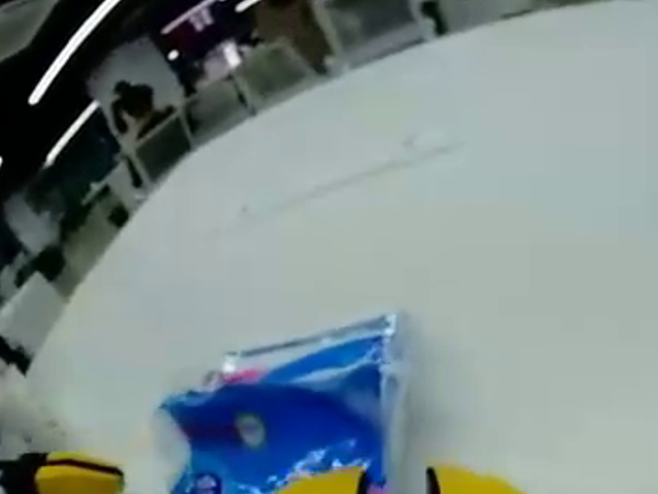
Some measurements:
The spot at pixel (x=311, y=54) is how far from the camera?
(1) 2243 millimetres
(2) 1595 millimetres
1
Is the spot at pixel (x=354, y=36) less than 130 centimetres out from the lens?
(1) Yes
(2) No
2
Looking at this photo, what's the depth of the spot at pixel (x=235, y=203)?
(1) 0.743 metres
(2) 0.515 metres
2
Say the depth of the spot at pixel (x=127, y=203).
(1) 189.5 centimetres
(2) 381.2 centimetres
2
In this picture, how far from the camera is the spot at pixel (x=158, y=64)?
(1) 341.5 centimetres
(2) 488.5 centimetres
1
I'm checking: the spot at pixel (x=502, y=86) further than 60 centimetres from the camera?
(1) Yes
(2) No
2
